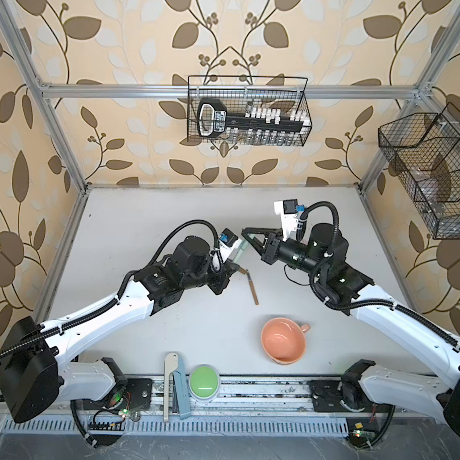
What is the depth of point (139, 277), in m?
0.56
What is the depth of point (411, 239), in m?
1.00
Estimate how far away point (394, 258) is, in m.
1.06
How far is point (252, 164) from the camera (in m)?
1.18
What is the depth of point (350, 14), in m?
0.78
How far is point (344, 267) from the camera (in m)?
0.61
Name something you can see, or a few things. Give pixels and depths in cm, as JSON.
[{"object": "beige blue flat tool", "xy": [175, 373], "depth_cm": 75.8}, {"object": "peach ceramic mug", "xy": [285, 339], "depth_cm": 83.2}, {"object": "black white remote tool", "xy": [213, 118], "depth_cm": 84.4}, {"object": "green round button", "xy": [205, 382], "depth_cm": 75.3}]
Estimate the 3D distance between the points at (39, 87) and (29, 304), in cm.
66.6
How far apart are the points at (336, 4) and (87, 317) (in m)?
0.93
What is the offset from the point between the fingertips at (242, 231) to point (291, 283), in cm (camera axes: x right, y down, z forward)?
10.5, 11.6, -4.8
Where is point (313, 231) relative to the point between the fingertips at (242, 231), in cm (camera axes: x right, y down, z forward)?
12.2, -0.8, -14.1
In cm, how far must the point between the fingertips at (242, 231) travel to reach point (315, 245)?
20.0
